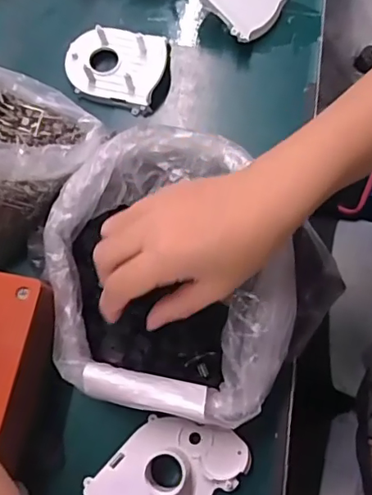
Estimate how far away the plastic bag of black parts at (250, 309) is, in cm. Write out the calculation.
Edge pixels: (202, 132), (202, 424)
Actual span ~ 20.0 cm
Span in the image = 424 - 132 = 292 px
Focal length ~ 510 px
Depth = focal length * actual span / span in the image = 510 * 20.0 / 292 = 34.9 cm
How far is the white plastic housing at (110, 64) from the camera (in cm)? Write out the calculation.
Edge pixels: (67, 48), (160, 80)
Actual span ~ 8.2 cm
Span in the image = sqrt((160 - 67)**2 + (80 - 48)**2) = 98 px
Depth = focal length * actual span / span in the image = 510 * 8.2 / 98 = 42.7 cm
